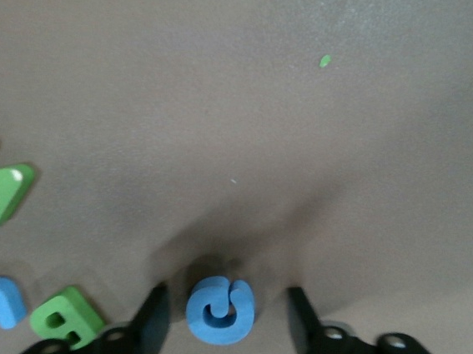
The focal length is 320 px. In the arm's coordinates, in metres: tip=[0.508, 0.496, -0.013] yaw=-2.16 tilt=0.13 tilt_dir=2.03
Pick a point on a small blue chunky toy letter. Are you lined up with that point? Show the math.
Small blue chunky toy letter: pixel (219, 311)
Where the gripper would land: (228, 300)
Error right in the picture: about -0.001 m
Error up in the picture: about 0.007 m (measured in the arm's xy plane; from this camera angle, the point appears below the landing spot)
Picture right, in the arm's axes = (cos(yaw), sin(yaw)) = (cos(-2.16), sin(-2.16)) = (-0.556, -0.831)
Picture up, in the arm's axes = (-sin(yaw), cos(yaw)) = (0.831, -0.556)
Move = error right * picture right + error up * picture up = -0.001 * (-0.556, -0.831) + 0.007 * (0.831, -0.556) = (0.006, -0.003) m
Target = tip + move = (0.508, 0.496) + (0.006, -0.003) = (0.514, 0.493) m
Distance to move = sqrt(0.006^2 + (-0.003)^2) = 0.007 m
Lined up (within 0.02 m)? 0.007 < 0.02, so yes
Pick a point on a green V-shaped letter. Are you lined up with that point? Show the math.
Green V-shaped letter: pixel (2, 194)
Where the gripper would land: (228, 300)
Error right in the picture: about -0.090 m
Error up in the picture: about 0.061 m
Picture right, in the arm's axes = (cos(yaw), sin(yaw)) = (cos(-2.16), sin(-2.16)) = (-0.556, -0.831)
Picture up, in the arm's axes = (-sin(yaw), cos(yaw)) = (0.831, -0.556)
Move = error right * picture right + error up * picture up = -0.090 * (-0.556, -0.831) + 0.061 * (0.831, -0.556) = (0.101, 0.041) m
Target = tip + move = (0.508, 0.496) + (0.101, 0.041) = (0.609, 0.537) m
Distance to move = sqrt(0.101^2 + 0.041^2) = 0.109 m
Lined up (within 0.02 m)? 0.109 >= 0.02, so no
